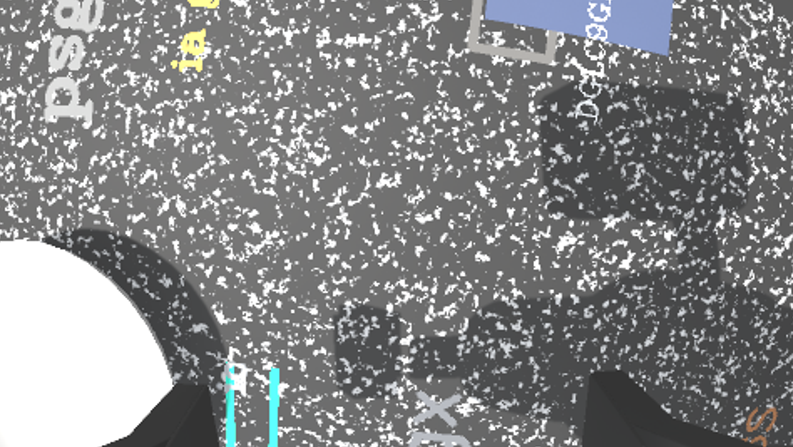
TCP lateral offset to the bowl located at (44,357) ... 135 millimeters to the left
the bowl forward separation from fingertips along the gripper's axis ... 72 millimeters
